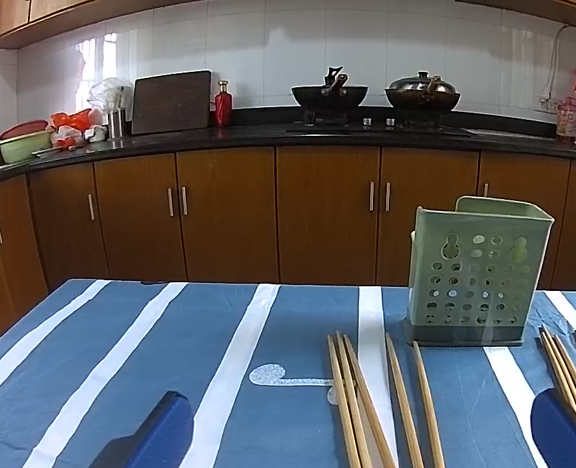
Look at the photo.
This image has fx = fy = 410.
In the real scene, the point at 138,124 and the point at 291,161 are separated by 0.99 metres, point to point.
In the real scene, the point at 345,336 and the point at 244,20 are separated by 1.92 metres, point to point.
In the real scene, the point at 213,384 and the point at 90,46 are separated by 2.32 metres, point to point.
